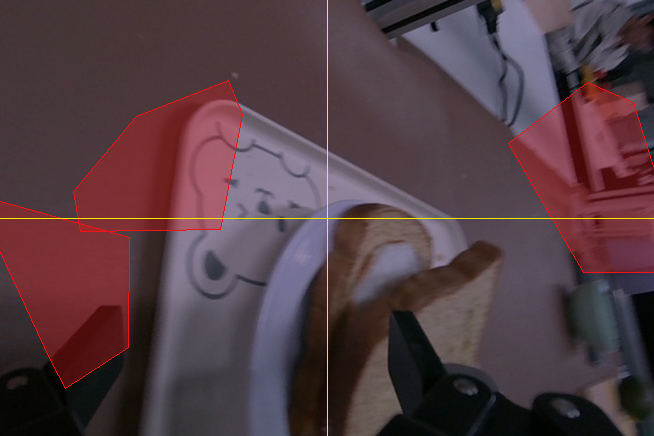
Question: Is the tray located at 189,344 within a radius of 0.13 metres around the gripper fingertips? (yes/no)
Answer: yes

